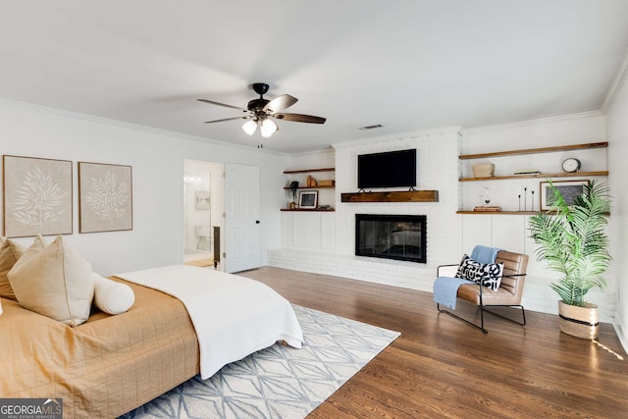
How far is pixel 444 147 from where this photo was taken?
477cm

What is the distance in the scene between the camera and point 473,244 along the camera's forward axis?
4.55 meters

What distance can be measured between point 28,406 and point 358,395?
1.84m

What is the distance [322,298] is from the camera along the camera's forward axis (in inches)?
169

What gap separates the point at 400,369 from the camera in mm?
2465

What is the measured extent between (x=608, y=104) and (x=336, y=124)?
3.18m

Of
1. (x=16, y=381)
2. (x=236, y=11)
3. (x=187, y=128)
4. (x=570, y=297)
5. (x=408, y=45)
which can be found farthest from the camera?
(x=187, y=128)

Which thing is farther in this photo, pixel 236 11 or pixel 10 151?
pixel 10 151

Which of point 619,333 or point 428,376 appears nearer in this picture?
point 428,376

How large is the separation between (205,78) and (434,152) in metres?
3.56

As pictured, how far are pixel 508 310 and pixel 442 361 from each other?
72.1 inches

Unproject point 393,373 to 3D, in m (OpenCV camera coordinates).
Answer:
(0.63, 1.29, 2.41)

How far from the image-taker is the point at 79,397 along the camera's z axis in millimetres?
1632

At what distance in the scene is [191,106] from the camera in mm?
3635

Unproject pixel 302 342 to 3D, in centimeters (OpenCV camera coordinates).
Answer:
(-10, 124, 286)

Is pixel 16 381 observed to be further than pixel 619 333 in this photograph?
No

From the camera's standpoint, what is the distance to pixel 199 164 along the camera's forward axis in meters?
8.29

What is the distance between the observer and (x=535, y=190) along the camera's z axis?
430cm

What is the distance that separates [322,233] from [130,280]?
397 centimetres

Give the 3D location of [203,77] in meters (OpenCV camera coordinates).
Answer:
(-1.01, -1.21, 2.80)

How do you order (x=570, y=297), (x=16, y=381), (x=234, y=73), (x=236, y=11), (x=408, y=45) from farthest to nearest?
(x=570, y=297)
(x=234, y=73)
(x=408, y=45)
(x=236, y=11)
(x=16, y=381)

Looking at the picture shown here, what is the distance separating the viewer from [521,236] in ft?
13.6

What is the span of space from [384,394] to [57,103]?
4.46 m
